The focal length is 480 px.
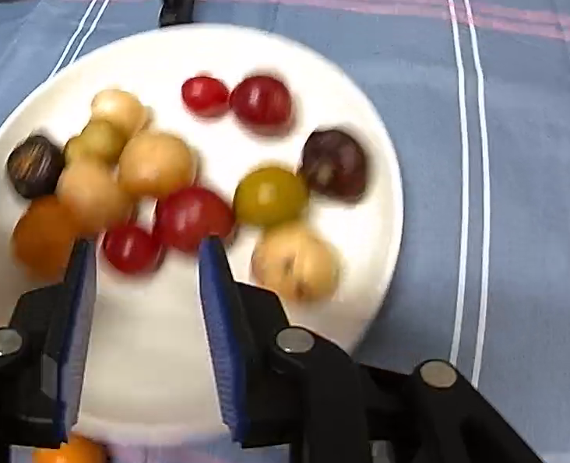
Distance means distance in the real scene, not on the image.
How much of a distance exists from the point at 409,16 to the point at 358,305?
212 mm

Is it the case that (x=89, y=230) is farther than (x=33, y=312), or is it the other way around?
(x=89, y=230)

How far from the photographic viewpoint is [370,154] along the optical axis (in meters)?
0.26

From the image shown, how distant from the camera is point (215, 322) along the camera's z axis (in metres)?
0.10

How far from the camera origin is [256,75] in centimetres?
27.0

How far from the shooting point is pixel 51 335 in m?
0.08

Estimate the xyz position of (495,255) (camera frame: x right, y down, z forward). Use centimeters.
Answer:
(11.8, 1.8, 24.9)

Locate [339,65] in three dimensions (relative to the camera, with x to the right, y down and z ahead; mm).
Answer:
(40, -107, 306)

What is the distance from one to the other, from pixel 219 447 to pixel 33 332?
0.17 metres

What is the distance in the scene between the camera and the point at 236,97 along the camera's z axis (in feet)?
0.91

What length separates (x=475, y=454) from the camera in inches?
2.74

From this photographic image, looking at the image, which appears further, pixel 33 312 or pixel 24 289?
pixel 24 289

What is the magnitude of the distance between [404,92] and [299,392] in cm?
25.2

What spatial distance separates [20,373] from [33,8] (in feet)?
1.37

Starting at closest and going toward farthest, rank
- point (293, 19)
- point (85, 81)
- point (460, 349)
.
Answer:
point (460, 349) → point (85, 81) → point (293, 19)

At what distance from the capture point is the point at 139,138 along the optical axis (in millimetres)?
261

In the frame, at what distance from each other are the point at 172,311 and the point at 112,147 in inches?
3.90

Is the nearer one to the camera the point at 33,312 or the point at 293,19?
the point at 33,312

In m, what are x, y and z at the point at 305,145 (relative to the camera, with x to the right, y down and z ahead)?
(0.012, -0.047, 0.263)

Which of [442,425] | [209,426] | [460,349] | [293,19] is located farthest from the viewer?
[293,19]

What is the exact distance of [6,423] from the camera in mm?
64

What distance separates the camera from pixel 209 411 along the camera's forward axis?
0.21 metres

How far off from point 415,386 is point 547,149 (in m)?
0.24
